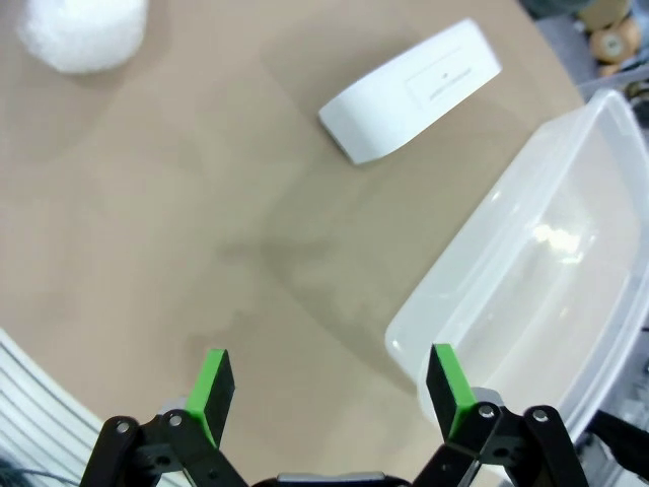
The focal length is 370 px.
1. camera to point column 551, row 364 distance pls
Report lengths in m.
0.354 m.
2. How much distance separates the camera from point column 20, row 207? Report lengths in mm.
That's 207 mm.
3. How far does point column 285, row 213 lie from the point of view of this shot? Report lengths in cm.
Point column 285, row 213 sits about 26.6 cm away.
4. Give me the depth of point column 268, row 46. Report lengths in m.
Close to 0.252 m.
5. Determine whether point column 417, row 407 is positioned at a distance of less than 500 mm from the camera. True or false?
true
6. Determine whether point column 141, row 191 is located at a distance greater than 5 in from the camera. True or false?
true
